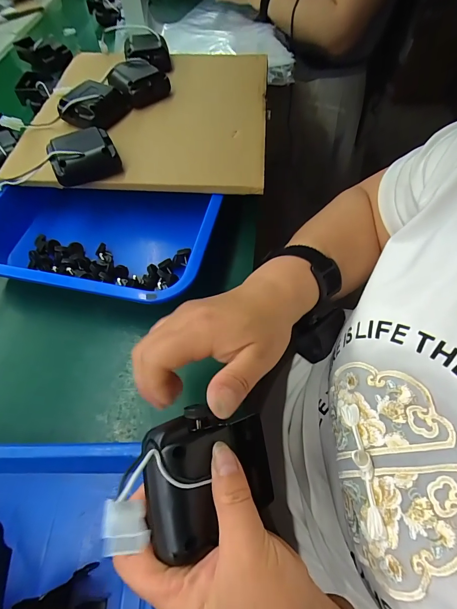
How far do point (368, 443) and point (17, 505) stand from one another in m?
0.270

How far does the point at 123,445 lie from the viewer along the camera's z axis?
0.823ft

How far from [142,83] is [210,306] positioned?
375 mm

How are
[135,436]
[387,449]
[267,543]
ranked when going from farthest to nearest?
[135,436] → [387,449] → [267,543]

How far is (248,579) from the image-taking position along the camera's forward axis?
0.505ft

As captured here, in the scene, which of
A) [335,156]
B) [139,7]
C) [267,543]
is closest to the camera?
[267,543]

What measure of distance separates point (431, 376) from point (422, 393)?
0.040 feet

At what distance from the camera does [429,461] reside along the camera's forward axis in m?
0.187

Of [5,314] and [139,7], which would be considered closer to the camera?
[5,314]

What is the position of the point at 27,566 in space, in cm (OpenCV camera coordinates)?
(-14.6, 18.9, 23.2)

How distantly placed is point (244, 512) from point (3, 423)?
23.2cm

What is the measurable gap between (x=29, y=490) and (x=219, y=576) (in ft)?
0.605

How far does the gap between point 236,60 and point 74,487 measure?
0.608 m

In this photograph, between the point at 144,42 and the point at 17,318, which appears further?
the point at 144,42

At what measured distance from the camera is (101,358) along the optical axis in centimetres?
31.6

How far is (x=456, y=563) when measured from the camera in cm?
15.6

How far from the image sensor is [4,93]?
0.702m

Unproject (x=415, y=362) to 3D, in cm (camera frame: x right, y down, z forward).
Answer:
(12.0, 3.7, 20.6)

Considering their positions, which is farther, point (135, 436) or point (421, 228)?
point (135, 436)

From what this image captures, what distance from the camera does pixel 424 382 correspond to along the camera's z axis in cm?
20.0

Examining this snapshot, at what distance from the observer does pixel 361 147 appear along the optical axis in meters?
1.105

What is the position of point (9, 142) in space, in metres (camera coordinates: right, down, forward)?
(-0.317, -0.234, 0.464)

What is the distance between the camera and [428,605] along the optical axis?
163mm
